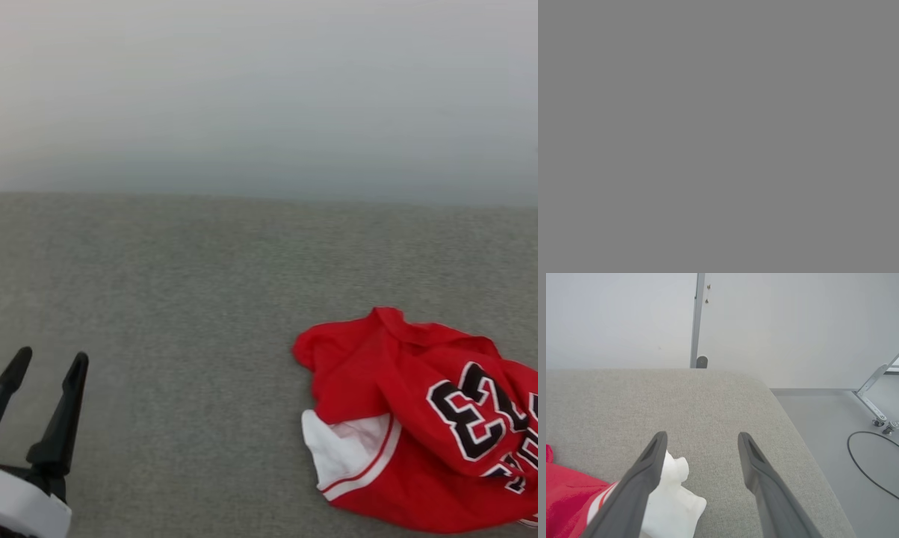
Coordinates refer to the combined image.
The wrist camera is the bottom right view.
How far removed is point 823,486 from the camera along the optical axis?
285 millimetres

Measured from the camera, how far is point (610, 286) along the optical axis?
0.422 meters

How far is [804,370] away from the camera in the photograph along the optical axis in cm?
86.1

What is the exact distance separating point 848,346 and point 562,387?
39.05 inches

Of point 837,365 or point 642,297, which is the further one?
point 837,365

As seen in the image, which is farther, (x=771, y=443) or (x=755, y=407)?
(x=755, y=407)

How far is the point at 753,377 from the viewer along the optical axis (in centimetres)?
47.9

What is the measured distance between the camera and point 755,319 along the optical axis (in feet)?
2.113

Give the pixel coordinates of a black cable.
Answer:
[876,484]

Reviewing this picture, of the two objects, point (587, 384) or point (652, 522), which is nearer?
point (652, 522)

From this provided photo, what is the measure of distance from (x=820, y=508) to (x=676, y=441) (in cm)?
22.3

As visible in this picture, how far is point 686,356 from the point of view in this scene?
0.607 m

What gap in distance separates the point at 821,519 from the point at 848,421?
90.1 centimetres

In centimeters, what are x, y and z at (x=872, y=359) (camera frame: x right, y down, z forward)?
(69.6, -21.0, 92.0)

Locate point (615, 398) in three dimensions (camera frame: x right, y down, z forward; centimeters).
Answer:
(-18.8, -1.3, 29.8)

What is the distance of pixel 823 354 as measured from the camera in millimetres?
823

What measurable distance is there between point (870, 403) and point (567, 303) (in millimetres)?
1339

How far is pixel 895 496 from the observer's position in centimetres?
69.9
